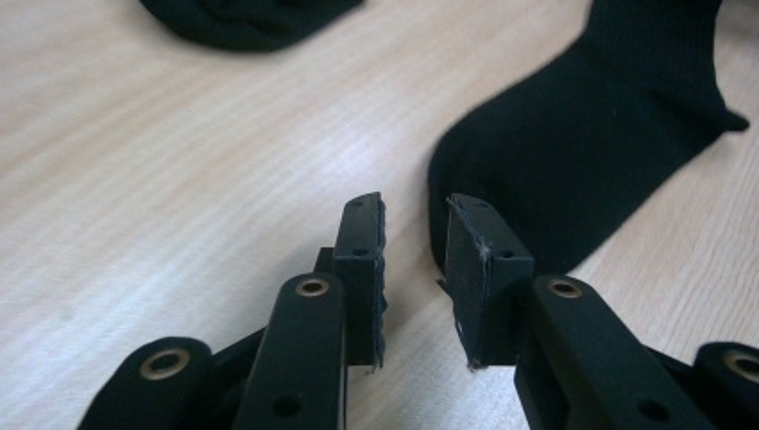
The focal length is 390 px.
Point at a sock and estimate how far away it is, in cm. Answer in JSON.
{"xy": [570, 147], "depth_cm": 17.0}
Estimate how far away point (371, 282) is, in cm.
7.7
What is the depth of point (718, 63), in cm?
22.6
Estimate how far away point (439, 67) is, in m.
0.185
